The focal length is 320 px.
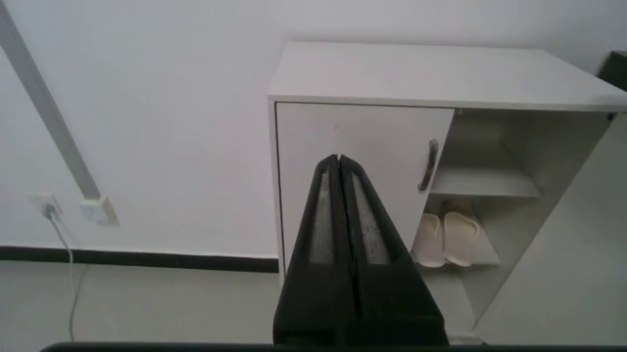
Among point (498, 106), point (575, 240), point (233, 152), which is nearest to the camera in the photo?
point (498, 106)

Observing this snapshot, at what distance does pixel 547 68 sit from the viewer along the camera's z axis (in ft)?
1.90

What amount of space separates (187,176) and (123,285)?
0.52m

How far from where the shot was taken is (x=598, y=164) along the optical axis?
0.52 m

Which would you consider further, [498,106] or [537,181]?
[537,181]

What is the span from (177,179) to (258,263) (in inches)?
16.36

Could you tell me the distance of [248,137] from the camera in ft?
2.77

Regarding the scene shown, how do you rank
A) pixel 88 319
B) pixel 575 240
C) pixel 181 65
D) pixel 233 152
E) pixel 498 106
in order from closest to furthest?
pixel 498 106 → pixel 575 240 → pixel 181 65 → pixel 233 152 → pixel 88 319

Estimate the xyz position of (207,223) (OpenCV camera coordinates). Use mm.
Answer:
(-340, 142, 1046)

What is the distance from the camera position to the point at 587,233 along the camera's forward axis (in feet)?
1.89

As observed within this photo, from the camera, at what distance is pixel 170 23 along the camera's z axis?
68.4 cm

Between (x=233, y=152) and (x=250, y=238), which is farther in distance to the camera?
(x=250, y=238)

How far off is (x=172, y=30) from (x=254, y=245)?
69.9 cm

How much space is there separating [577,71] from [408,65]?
304 mm

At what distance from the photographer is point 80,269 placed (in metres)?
1.17

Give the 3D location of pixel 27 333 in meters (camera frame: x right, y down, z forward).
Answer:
(-0.889, 0.484, 1.002)

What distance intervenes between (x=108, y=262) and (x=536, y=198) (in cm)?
134.3

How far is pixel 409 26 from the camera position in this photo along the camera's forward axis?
0.67 metres

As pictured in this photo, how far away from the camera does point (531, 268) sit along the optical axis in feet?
2.20

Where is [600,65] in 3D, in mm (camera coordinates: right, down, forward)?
(645, -258, 710)

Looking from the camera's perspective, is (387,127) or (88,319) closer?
(387,127)

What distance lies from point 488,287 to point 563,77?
54.0cm

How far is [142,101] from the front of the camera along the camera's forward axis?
0.79 m
